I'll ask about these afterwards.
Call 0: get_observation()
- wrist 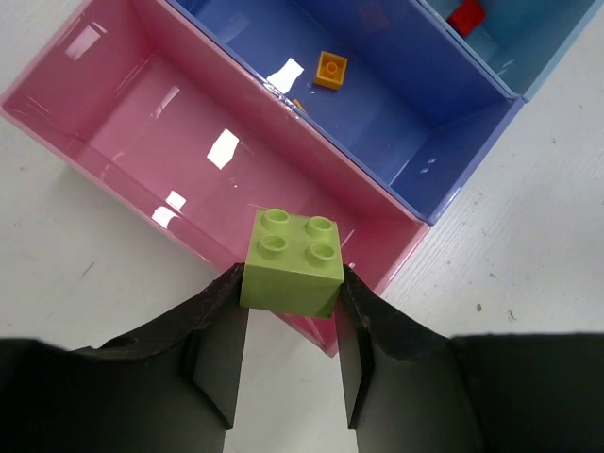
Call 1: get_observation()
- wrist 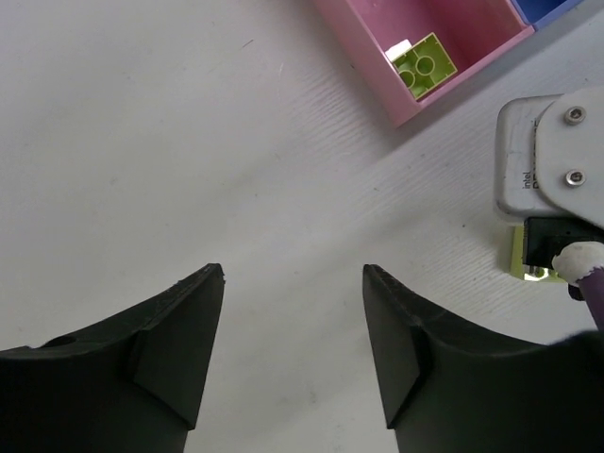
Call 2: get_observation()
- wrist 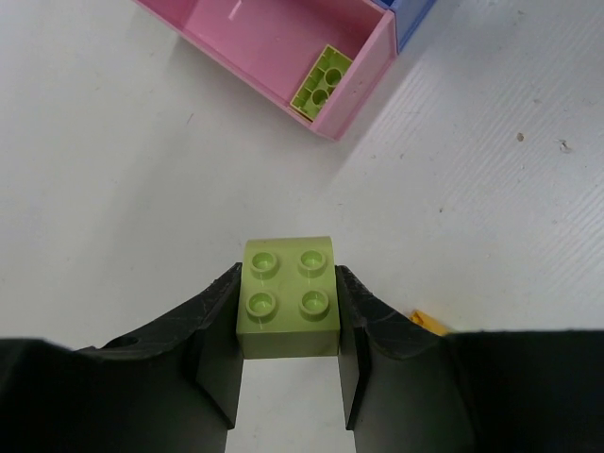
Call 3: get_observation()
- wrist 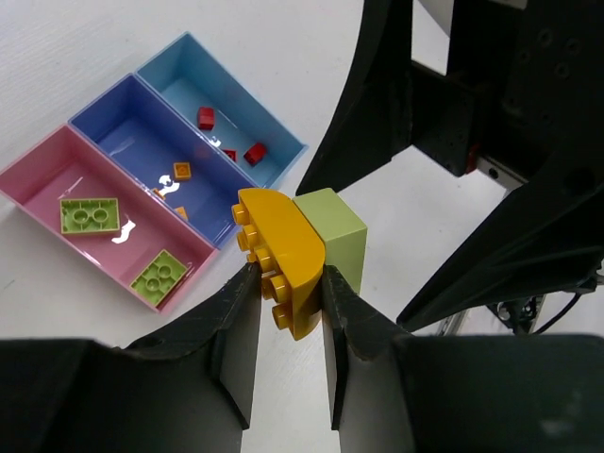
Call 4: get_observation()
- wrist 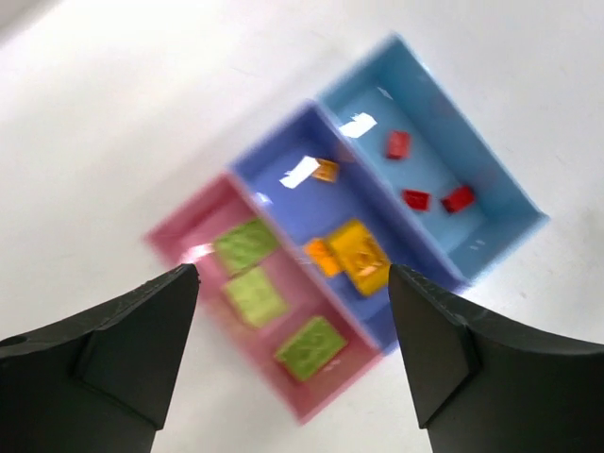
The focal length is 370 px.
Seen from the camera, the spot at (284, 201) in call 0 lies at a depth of 22.4 centimetres.
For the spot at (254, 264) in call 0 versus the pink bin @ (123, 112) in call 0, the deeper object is the pink bin @ (123, 112) in call 0.
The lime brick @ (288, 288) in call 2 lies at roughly 12.0 centimetres from the camera.
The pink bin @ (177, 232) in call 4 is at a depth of 28.9 centimetres.
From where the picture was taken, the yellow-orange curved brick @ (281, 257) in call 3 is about 13.3 centimetres away.
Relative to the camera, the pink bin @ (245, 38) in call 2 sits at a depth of 28.5 centimetres.
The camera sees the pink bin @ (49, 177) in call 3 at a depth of 34.4 centimetres.
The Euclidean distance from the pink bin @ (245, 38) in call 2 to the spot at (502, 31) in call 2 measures 18.3 centimetres.
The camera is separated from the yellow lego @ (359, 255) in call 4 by 30.3 centimetres.
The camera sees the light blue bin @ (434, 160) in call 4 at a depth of 32.0 centimetres.
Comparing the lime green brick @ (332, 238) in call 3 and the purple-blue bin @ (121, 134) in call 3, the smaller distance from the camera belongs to the lime green brick.
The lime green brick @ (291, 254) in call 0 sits 12.3 centimetres from the camera.
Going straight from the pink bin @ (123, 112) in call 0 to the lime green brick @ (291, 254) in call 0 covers 14.7 centimetres.
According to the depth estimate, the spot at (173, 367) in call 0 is 6.4 centimetres from the camera.
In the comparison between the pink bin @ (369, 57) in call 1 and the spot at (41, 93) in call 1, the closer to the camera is the pink bin @ (369, 57) in call 1.
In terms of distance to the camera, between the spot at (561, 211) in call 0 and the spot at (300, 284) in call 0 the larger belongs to the spot at (561, 211) in call 0.
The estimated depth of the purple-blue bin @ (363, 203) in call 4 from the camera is 31.9 centimetres.
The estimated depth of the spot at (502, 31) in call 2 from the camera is 24.1 centimetres.
